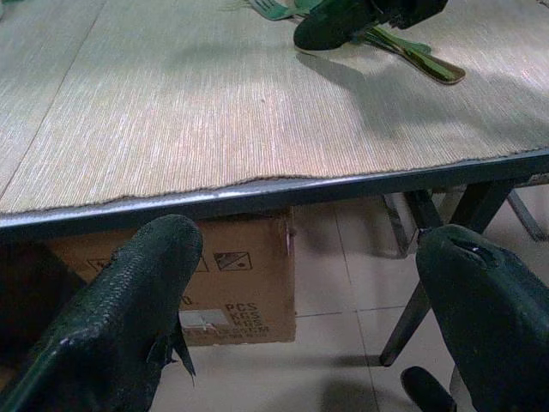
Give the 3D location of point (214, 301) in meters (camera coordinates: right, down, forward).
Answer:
(-0.107, 0.159, 0.595)

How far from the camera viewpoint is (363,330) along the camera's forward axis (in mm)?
798

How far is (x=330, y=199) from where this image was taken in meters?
0.198

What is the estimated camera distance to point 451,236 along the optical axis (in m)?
0.089

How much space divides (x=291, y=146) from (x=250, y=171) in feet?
0.097

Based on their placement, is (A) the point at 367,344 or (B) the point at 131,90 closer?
(B) the point at 131,90

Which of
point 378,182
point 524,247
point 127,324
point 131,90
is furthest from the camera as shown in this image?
point 524,247

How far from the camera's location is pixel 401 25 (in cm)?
23.2

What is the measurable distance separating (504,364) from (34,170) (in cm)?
24.5

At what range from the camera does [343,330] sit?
80.2cm

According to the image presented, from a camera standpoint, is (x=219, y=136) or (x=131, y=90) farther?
(x=131, y=90)

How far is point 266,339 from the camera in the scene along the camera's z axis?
0.757 m

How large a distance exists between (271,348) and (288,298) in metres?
0.261

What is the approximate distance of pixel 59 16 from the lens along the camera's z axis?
0.333 m

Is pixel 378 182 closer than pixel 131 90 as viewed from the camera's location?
Yes

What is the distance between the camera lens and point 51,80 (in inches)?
10.57

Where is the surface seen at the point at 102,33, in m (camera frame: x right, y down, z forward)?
(-0.154, -0.153, 0.306)

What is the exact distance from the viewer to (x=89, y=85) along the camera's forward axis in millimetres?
260

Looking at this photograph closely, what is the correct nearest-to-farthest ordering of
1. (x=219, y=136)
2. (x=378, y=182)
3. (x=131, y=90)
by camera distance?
(x=378, y=182) < (x=219, y=136) < (x=131, y=90)

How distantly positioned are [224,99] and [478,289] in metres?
0.203

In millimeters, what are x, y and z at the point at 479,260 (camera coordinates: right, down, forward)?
(44, 11, 76)

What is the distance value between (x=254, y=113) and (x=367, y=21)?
97mm
